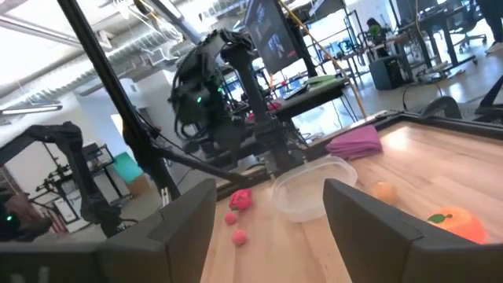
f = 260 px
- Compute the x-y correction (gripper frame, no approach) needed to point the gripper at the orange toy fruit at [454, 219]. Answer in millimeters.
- Right by 217 millimeters; down by 123 millimeters.
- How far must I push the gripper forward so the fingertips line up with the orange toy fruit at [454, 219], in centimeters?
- 13.7 centimeters.
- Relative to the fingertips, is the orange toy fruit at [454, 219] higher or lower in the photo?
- Lower.
